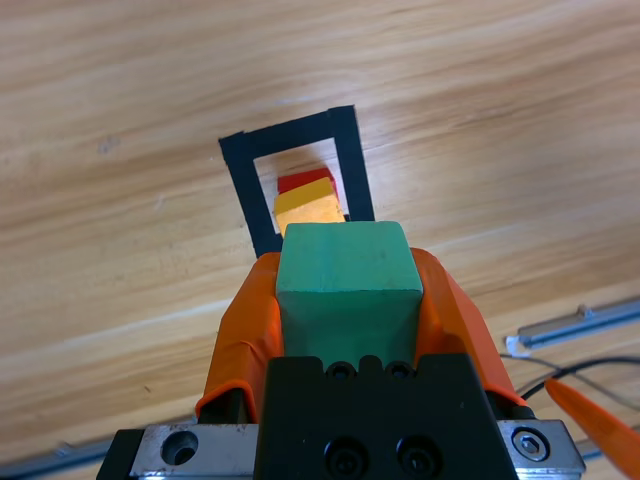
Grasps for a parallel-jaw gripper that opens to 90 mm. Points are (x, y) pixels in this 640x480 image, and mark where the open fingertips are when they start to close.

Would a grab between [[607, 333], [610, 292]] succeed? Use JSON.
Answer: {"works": false, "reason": "off_balance"}

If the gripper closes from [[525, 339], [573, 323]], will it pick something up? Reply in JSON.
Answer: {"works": false, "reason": "too_narrow"}

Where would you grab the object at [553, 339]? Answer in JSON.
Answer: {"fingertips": [[565, 310], [566, 343]]}

